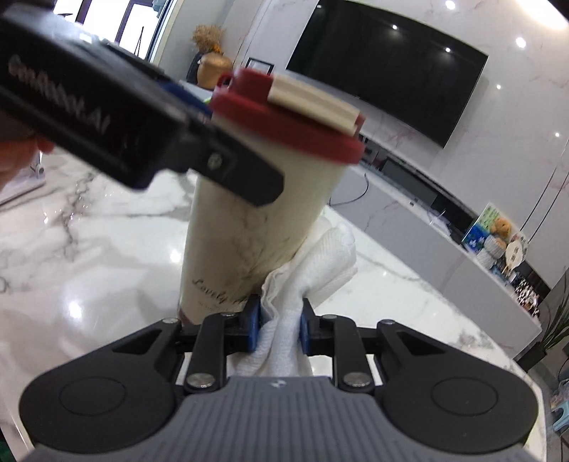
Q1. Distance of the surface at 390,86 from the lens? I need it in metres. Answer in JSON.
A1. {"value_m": 1.285}

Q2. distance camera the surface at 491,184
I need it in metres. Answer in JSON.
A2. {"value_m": 1.161}

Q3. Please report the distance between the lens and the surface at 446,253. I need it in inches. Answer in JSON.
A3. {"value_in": 47.4}

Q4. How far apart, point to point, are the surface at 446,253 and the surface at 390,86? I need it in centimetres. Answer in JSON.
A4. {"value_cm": 100.5}

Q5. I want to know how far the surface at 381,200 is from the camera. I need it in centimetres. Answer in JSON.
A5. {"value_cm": 135.9}

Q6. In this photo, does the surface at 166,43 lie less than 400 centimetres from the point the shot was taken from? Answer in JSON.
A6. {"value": true}

